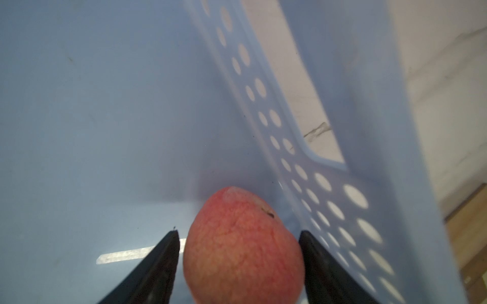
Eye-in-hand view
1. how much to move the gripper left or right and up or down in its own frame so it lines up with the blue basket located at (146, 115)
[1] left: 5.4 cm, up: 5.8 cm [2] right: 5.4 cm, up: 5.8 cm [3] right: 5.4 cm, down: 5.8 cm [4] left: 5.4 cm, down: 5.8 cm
[1]
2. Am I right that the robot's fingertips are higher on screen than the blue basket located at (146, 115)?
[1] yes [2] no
[2]
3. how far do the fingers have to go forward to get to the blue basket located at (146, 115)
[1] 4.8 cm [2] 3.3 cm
[2]
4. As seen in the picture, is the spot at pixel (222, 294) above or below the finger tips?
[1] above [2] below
[2]
